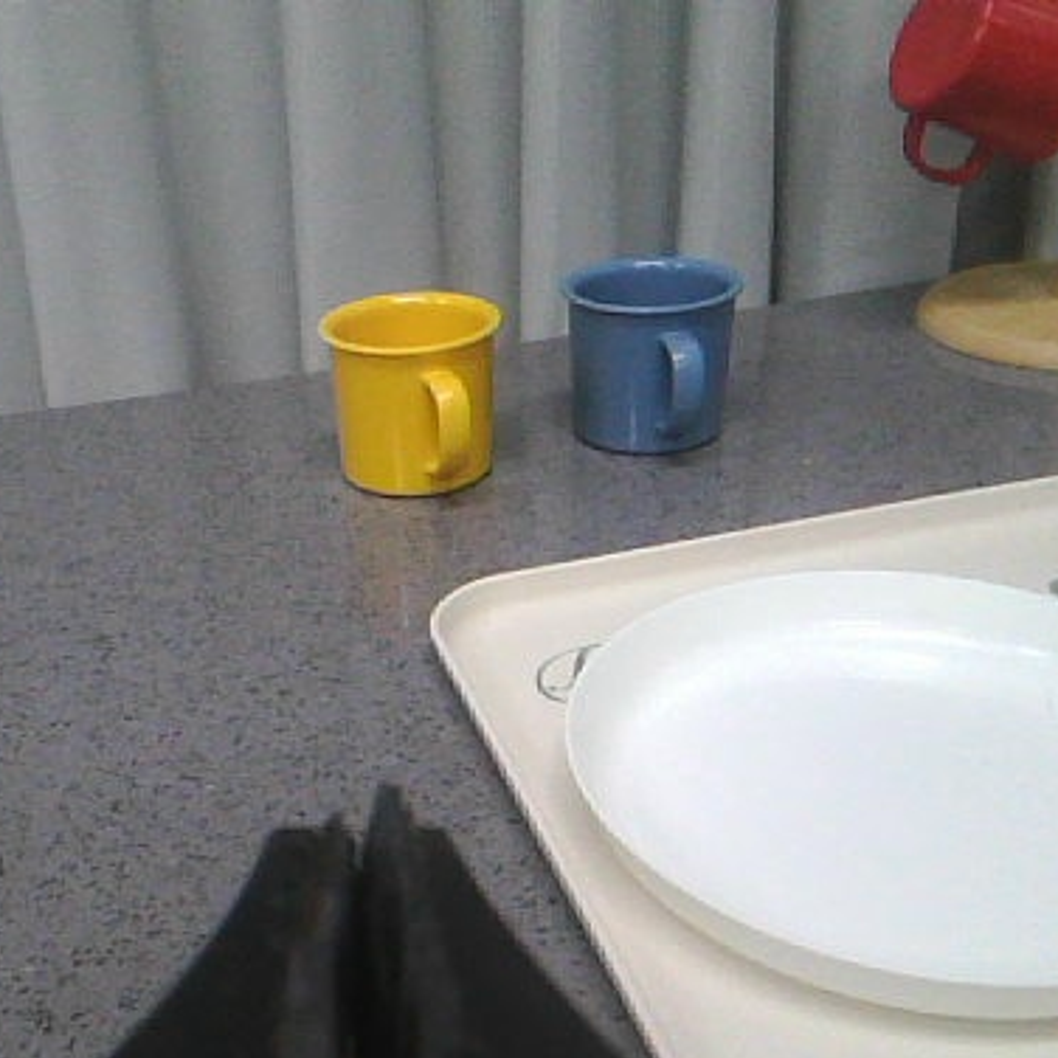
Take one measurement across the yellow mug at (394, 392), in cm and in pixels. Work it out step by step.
Actual size ~ 6.6 cm
Endpoints: (336, 392), (491, 392)
Size in pixels = 491 - 336 = 155 px
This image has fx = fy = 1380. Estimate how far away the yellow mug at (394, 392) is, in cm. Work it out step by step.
Depth = focal length * actual size / size in pixels = 1380 * 6.6 / 155 = 58.8 cm
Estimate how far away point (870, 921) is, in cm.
34.5
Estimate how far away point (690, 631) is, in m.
0.453
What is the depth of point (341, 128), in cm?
69.8
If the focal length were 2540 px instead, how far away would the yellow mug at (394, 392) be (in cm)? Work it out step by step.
Depth = focal length * actual size / size in pixels = 2540 * 6.6 / 155 = 108.2 cm
